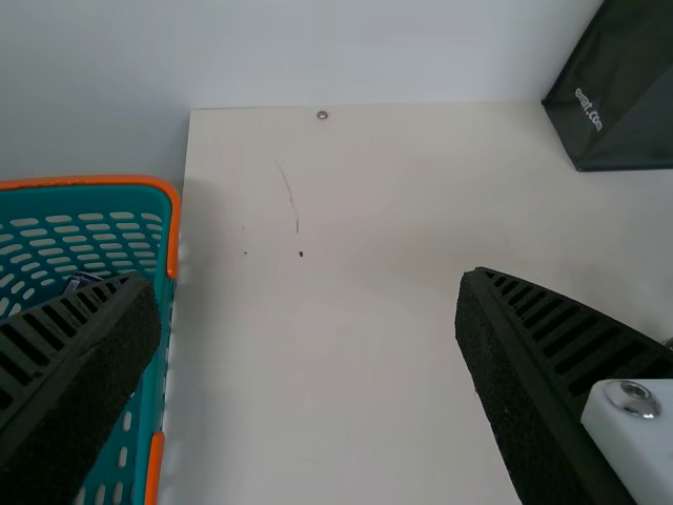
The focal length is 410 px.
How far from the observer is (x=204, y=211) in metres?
0.450

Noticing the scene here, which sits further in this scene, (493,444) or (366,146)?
(366,146)

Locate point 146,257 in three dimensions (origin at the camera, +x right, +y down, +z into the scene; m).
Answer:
(-0.237, 0.014, 0.509)

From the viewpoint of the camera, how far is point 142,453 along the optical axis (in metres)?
0.277

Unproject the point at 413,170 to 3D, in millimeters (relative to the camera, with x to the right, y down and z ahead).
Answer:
(93, -91, 495)

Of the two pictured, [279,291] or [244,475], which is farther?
[279,291]

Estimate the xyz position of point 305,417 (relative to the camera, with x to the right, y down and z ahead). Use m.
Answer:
(-0.027, 0.148, 0.354)

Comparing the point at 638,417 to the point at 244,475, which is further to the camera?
the point at 244,475

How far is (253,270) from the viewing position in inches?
16.49

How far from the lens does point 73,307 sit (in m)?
0.094

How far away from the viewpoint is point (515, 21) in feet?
1.526

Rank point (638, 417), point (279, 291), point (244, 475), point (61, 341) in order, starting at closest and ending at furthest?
point (638, 417) → point (61, 341) → point (244, 475) → point (279, 291)

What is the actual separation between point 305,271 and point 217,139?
0.690 ft

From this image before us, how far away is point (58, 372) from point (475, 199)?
46.5 cm

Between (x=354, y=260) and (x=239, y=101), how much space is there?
261 mm

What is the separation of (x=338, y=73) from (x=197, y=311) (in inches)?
12.80

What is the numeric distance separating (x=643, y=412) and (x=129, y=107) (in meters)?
0.579

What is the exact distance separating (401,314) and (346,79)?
0.298 m

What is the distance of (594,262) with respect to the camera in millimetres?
448

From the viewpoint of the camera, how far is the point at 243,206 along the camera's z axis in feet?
1.497

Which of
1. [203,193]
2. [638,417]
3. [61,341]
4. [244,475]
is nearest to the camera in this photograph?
[638,417]

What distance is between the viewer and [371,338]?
392 millimetres

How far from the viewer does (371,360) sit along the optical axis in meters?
0.382
